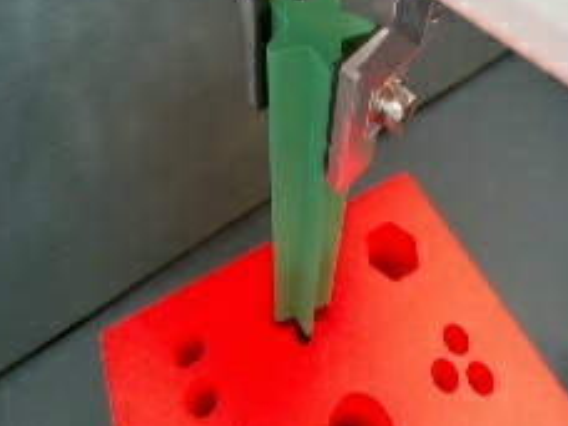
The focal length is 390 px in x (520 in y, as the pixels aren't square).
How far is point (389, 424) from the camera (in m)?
0.212
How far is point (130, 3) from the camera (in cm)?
28.9
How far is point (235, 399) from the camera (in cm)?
21.6
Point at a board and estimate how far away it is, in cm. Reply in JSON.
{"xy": [444, 419], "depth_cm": 21.0}
